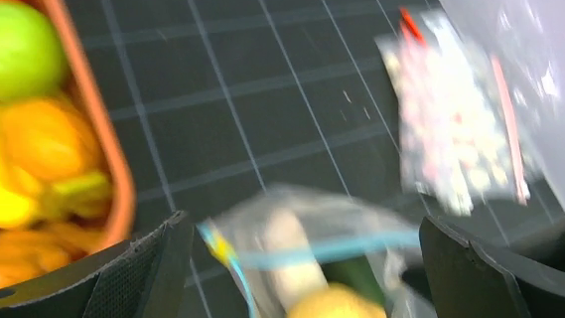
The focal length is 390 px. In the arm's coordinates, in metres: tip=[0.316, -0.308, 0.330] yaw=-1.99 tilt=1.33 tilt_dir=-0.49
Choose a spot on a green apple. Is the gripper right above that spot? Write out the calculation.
Green apple: pixel (31, 57)
Spot straight below the gripper: (225, 314)
Error right in the image ≈ -0.185 m
Error up in the image ≈ 0.172 m
Image right, in the arm's axes = (cos(yaw), sin(yaw)) = (cos(-1.99), sin(-1.99)) = (-0.407, -0.913)
Image up, in the arm's axes = (-sin(yaw), cos(yaw)) = (0.913, -0.407)
Move = error right × image right + error up × image up = -0.185 × (-0.407, -0.913) + 0.172 × (0.913, -0.407) = (0.232, 0.099) m
Target = tip + move = (0.316, -0.308) + (0.232, 0.099) = (0.548, -0.209) m
Length of the move = √(0.232² + 0.099²) = 0.252 m
Lined up (within 0.02 m)? 0.252 ≥ 0.02, so no
